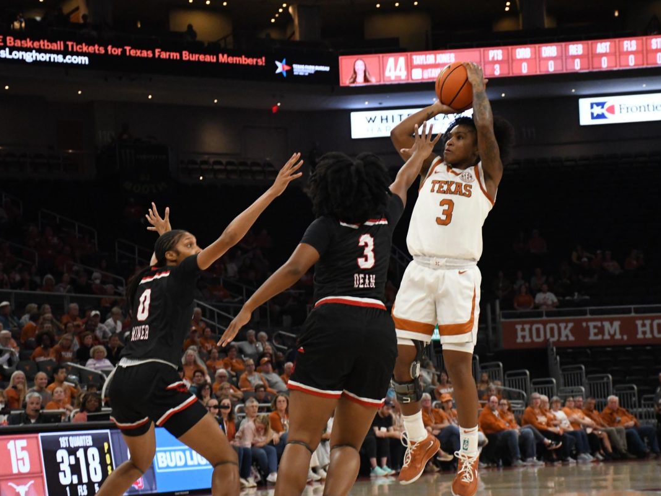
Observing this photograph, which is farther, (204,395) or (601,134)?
(601,134)

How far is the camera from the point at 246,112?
95.1ft

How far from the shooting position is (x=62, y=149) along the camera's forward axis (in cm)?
2695

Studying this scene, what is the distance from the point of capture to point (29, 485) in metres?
8.90

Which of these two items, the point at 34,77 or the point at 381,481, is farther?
the point at 34,77

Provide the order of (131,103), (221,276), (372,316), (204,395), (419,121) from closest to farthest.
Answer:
(372,316), (419,121), (204,395), (221,276), (131,103)

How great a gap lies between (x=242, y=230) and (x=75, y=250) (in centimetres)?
1620

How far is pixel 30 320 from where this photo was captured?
15152 mm

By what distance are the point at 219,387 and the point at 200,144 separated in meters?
16.4

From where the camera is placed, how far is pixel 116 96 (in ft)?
87.3

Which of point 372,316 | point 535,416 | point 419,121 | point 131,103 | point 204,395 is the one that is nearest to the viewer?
point 372,316

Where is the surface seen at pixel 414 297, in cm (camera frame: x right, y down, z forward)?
(52, 30, 595)

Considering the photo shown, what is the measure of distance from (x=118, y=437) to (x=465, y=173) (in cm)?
529

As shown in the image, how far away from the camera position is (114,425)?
9.57m

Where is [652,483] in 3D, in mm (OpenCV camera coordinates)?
(3249, 2382, 9779)

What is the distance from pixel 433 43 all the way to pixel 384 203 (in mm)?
25734

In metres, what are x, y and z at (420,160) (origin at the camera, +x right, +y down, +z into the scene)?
(0.51, -0.49, 5.44)

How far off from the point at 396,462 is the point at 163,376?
8987 millimetres

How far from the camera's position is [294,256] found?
4.71 meters

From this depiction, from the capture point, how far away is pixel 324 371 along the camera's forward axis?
15.5ft

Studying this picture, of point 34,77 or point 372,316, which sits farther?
point 34,77

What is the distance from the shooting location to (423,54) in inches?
1047

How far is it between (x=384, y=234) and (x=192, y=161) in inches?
871
